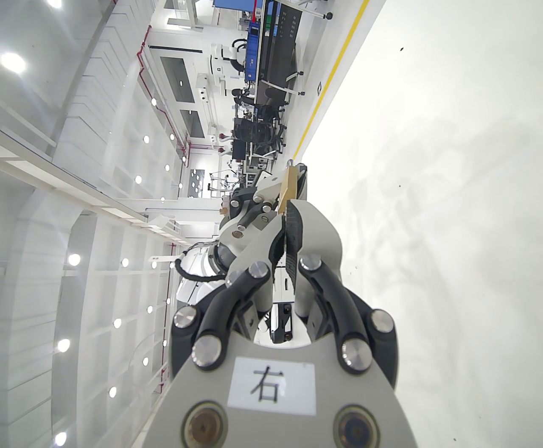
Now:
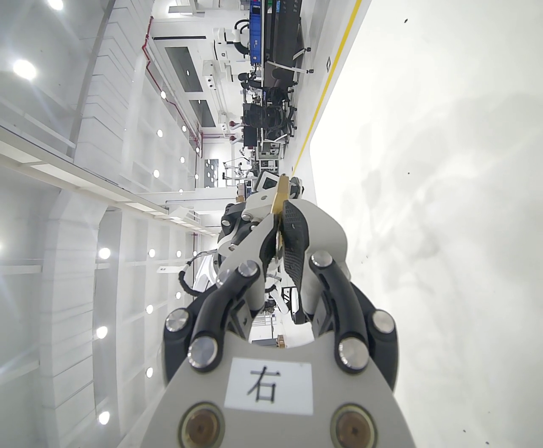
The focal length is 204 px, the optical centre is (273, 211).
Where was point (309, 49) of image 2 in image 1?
[301, 73]
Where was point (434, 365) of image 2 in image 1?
[422, 372]
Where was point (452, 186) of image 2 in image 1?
[439, 193]
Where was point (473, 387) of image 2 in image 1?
[463, 391]
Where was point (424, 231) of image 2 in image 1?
[412, 237]
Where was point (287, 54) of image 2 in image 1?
[281, 76]
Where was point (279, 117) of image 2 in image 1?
[269, 133]
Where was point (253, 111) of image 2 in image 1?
[244, 126]
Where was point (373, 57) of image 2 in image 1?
[366, 77]
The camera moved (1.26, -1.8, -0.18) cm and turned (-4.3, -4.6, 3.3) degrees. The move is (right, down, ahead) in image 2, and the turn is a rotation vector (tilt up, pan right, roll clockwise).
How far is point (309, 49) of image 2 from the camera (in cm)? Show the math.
Same point in image 1: (301, 73)
Lens distortion: small
With the camera's turn undone = (301, 73) rotated by (4.3, 4.6, -3.3) degrees = (311, 45)
Disparity in y = 45 − 49 = -4 px, too small to triangulate
Depth by eye ≈ 275.9 cm
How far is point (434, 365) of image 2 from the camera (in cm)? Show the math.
Same point in image 1: (422, 372)
Lens distortion: too large to triangulate
Depth by eye ≈ 20.4 cm
